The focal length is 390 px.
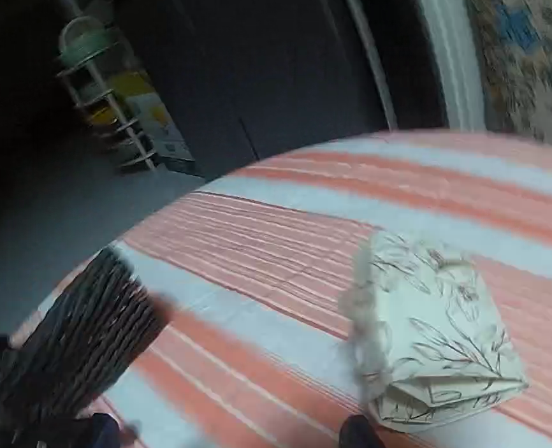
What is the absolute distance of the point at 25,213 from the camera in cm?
212.5

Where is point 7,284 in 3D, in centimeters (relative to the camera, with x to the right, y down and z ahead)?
(-123.0, 22.2, 148.6)

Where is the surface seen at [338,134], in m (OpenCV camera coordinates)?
(0.120, -0.173, 0.725)

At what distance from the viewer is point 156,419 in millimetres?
163

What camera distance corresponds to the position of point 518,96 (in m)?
0.459

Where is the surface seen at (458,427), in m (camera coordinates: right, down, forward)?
(0.072, 0.072, 0.122)

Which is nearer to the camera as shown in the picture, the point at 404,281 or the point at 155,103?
the point at 404,281

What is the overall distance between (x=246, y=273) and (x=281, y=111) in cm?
63.6

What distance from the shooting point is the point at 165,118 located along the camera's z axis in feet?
4.502

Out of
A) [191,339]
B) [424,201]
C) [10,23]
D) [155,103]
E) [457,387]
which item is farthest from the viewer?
[10,23]

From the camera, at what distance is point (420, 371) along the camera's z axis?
0.383 feet

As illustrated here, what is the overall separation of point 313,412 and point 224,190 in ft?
0.708

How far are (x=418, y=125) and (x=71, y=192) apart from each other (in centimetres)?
200.9

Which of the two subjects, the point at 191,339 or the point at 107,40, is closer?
the point at 191,339

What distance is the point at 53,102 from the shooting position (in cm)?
263.8

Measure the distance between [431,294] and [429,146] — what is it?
7.49 inches

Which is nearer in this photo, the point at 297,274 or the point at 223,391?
the point at 223,391

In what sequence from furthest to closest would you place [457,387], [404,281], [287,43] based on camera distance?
1. [287,43]
2. [404,281]
3. [457,387]

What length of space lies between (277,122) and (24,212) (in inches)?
80.63

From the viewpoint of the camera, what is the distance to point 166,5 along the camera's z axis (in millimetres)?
819

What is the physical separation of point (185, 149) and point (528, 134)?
119.9 cm

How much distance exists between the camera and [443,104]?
1.684ft

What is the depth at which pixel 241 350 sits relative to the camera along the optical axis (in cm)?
18.4
